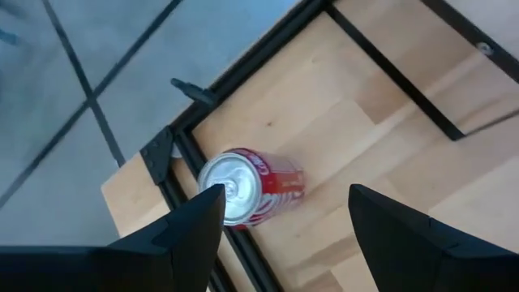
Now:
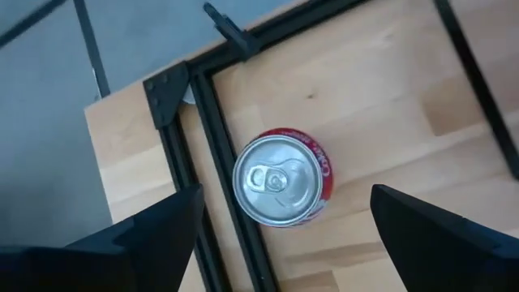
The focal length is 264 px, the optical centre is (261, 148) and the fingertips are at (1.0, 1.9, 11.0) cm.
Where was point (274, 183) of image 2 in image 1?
[228, 191]
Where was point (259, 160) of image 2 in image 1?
[215, 177]
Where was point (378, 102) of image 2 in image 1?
[322, 111]
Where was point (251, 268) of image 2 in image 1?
[257, 286]
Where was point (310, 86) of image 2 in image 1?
[267, 115]
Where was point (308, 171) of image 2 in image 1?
[250, 174]
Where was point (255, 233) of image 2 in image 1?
[253, 252]
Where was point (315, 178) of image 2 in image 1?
[255, 178]
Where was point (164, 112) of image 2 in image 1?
[159, 170]
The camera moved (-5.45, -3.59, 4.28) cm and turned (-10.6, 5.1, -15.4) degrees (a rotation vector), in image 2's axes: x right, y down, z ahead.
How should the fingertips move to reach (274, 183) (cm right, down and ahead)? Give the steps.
Same point in image 1: (228, 191)
Lens distortion: small
Corrected for the turn = (228, 191) rotated by (10.6, -5.1, 15.4) degrees = (201, 129)
Parallax in x = 201 - 274 = -73 px
Pixels from centre = 201 - 261 = -60 px
Depth = (focal length × move right - pixels from centre × move ahead) / parallax = (264 × (-5.45) - (-60) × 4.28) / (-73) = (-1438.8 - (-256.8)) / (-73) = -1182 / (-73) = 16.2 cm
Right of the camera = (x - centre x) × depth / focal length = (274 - 261) × 16.2 / 264 = 0.8 cm
Down from the camera = (y - centre y) × depth / focal length = (183 - 148) × 16.2 / 264 = 2.1 cm
From the fingertips = (right, down, depth) - fingertips = (0.8, 2.1, 16.2) - (1.0, 1.9, 11.0) = (-0.2, 0.2, 5.2) cm
Between the fingers? no
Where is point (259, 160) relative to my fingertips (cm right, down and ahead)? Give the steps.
Same point in image 1: (215, 177)
Lens distortion: small
Corrected for the turn = (215, 177) rotated by (10.6, -5.1, 15.4) degrees = (191, 112)
Parallax in x = 191 - 259 = -68 px
Pixels from centre = 191 - 261 = -70 px
Depth = (focal length × move right - pixels from centre × move ahead) / parallax = (264 × (-5.45) - (-70) × 4.28) / (-68) = (-1438.8 - (-299.6)) / (-68) = -1139.2 / (-68) = 16.8 cm
Right of the camera = (x - centre x) × depth / focal length = (259 - 261) × 16.8 / 264 = -0.1 cm
Down from the camera = (y - centre y) × depth / focal length = (160 - 148) × 16.8 / 264 = 0.8 cm
From the fingertips = (right, down, depth) - fingertips = (-0.1, 0.8, 16.8) - (1.0, 1.9, 11.0) = (-1.1, -1.1, 5.8) cm
Between the fingers? no
